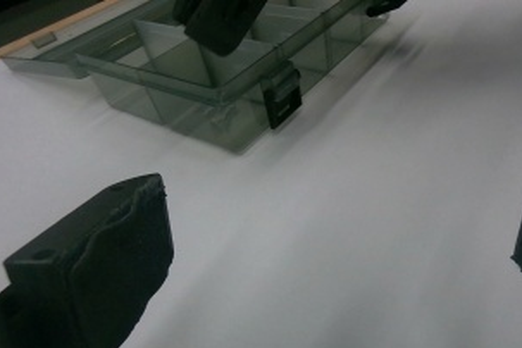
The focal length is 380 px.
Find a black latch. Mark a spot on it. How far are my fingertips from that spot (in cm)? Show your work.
Where the fingertips would meet: pixel (333, 190), depth ≈ 10.8 cm
Black latch: pixel (279, 85), depth ≈ 20.2 cm
Forward = object depth − fingertip depth = 20.2 − 10.8 = 9.4 cm
Right of the fingertips ≈ -2.5 cm
Down from the fingertips ≈ -6.1 cm
Distance = √(forward² + right² + down²) = √(9.4² + (-2.5)² + (-6.1)²) = 11.5 cm
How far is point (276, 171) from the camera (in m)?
0.20
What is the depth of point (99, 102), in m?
0.27
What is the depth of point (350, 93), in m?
0.24
